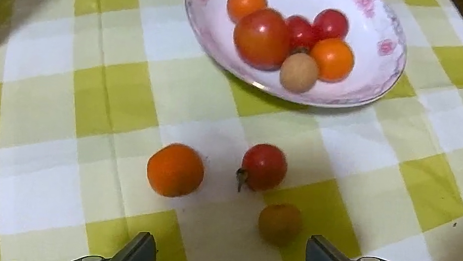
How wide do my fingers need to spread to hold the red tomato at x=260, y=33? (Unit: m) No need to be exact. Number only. 0.04
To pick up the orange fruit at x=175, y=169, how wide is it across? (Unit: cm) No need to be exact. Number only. 3
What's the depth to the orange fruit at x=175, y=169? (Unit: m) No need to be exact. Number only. 0.20
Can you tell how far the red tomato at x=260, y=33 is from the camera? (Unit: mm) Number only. 240
